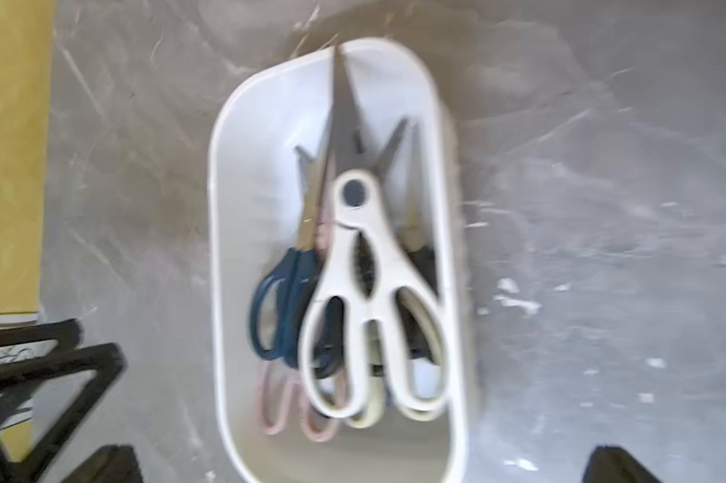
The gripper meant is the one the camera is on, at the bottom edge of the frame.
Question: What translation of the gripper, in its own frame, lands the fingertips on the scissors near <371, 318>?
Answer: 1.3 cm right, 9.2 cm down, 15.4 cm forward

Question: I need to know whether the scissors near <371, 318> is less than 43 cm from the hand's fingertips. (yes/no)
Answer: yes

